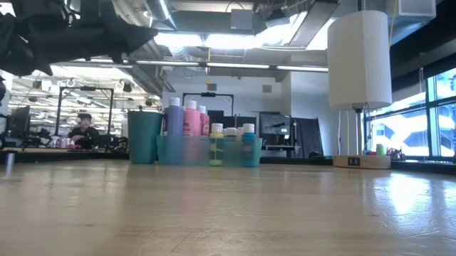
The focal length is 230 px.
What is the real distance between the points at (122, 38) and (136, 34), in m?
0.076
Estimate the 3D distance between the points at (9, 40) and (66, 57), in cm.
7.5
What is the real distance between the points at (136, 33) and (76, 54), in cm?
11.3
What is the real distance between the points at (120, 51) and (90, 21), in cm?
7.6
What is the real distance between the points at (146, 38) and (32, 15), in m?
0.179
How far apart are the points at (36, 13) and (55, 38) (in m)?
0.048
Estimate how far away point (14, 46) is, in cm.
37.0
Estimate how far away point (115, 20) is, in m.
0.367
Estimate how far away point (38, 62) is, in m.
0.385
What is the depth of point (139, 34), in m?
0.455
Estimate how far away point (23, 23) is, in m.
0.393
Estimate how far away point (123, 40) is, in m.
0.396
